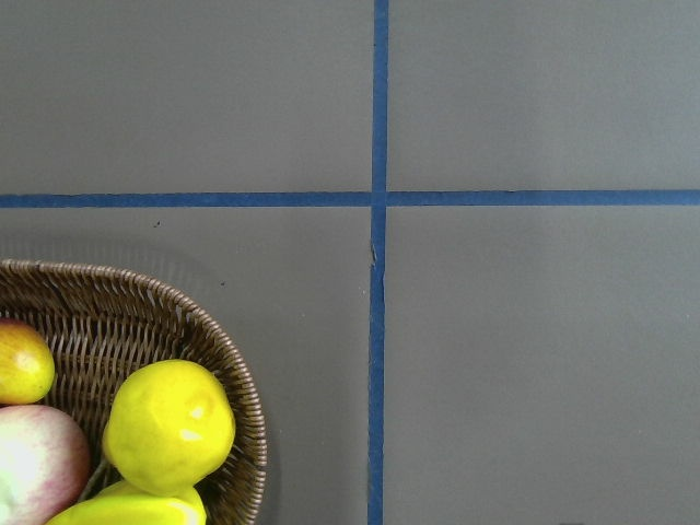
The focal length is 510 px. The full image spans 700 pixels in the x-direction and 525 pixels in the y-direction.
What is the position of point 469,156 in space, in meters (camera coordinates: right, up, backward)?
(0.081, 0.071, -0.346)

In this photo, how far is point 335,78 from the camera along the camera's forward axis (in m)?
0.357

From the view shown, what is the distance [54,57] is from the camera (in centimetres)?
37.7

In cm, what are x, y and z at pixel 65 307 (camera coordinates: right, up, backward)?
(-19.8, -3.3, -34.9)

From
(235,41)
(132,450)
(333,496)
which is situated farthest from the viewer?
(235,41)

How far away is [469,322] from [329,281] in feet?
0.326

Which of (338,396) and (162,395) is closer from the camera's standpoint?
(162,395)

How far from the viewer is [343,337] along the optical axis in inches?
13.70

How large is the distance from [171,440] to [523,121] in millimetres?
297

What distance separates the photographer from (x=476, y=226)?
344 millimetres

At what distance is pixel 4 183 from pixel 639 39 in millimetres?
463

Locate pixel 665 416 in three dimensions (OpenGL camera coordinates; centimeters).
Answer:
(20.5, -10.2, -32.9)

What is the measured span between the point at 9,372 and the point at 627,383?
39.4 cm

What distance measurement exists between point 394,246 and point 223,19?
0.207 metres

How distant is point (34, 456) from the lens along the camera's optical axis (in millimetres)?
297

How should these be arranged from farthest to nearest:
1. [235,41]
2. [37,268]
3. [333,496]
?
1. [235,41]
2. [333,496]
3. [37,268]

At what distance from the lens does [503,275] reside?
1.119ft

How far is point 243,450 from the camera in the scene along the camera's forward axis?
12.50 inches

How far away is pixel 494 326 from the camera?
0.341 m

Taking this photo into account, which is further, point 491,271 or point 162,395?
point 491,271

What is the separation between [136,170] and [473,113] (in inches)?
9.57

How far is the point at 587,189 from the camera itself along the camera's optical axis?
1.113ft
